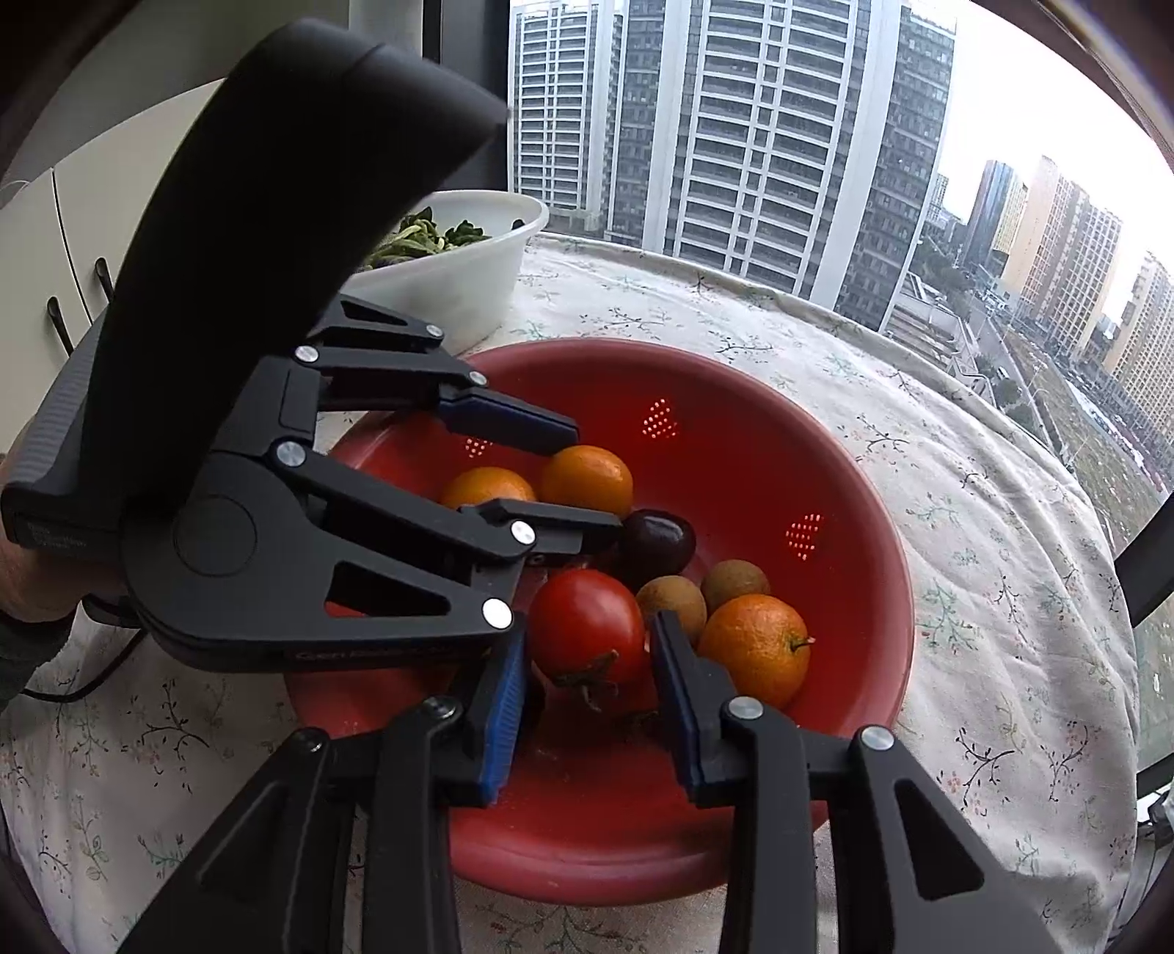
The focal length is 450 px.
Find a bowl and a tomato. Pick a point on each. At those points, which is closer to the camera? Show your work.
Bowl: at (844, 456), depth ≈ 15.2 cm
Tomato: at (588, 624), depth ≈ 10.8 cm
Depths: 10.8 < 15.2
Closer to the camera: tomato
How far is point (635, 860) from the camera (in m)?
0.073
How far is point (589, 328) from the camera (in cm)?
31.3
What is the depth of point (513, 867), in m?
0.070
